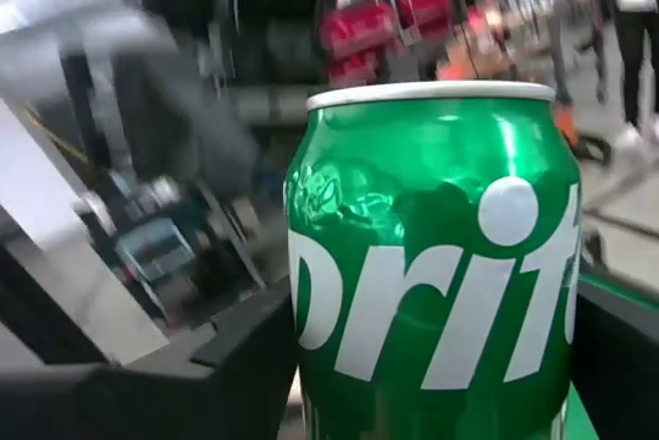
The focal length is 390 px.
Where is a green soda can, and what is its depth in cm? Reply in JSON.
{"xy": [432, 182], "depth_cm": 6.6}
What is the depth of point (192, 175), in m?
0.17
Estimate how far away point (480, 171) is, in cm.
6.7
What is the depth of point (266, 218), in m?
3.19
